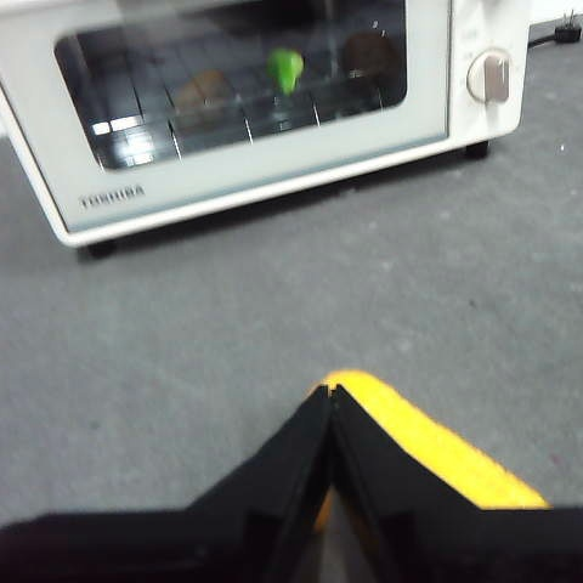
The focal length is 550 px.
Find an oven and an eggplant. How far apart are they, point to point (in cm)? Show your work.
Oven: pixel (236, 176), depth ≈ 39.7 cm
Eggplant: pixel (287, 67), depth ≈ 37.7 cm
Gap across the image ≈ 8.0 cm
Depth gap = 39.7 − 37.7 = 2.0 cm
Distance = √(gap across the image² + depth gap²) = √(8.0² + 2.0²) = 8.2 cm
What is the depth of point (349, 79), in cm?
39.5
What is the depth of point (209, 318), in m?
0.345
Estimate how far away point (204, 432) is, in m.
0.274
